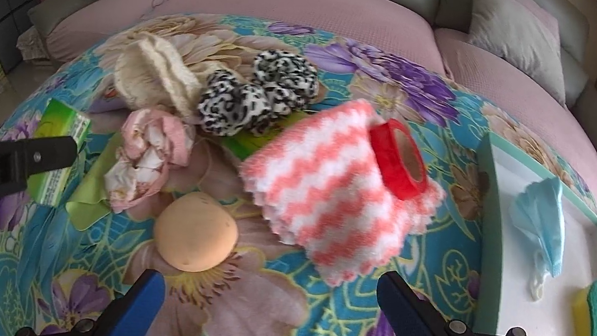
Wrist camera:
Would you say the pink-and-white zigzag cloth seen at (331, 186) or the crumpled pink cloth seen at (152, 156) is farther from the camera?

crumpled pink cloth

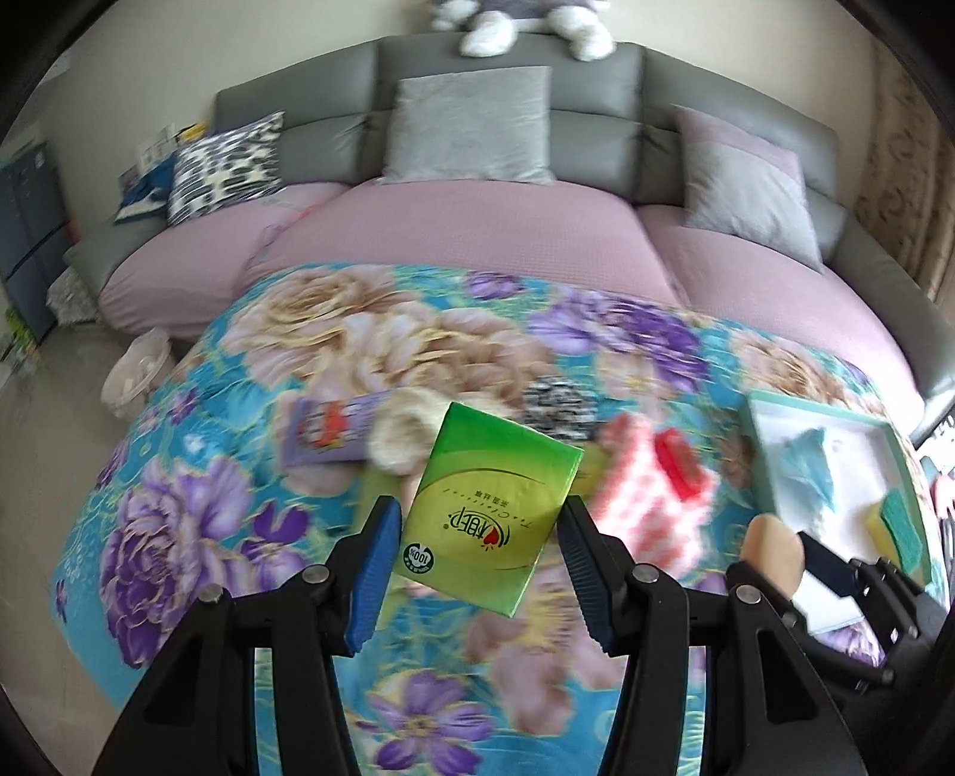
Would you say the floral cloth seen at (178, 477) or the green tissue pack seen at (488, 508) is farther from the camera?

floral cloth

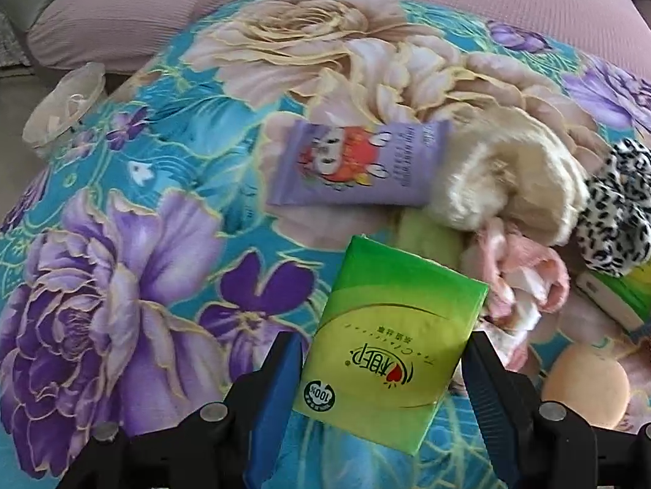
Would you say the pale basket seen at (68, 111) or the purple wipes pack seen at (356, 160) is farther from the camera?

pale basket

